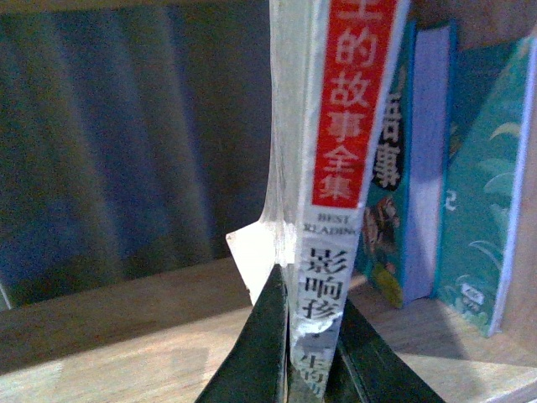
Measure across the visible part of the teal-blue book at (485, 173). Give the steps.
Actual size ≈ 21.5 cm
Opposite edges: (472, 323), (498, 45)
Size in pixels = √((498 - 472)² + (323 - 45)²) = 279 px
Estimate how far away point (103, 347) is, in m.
0.331
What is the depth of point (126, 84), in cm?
43.9
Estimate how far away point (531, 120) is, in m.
0.208
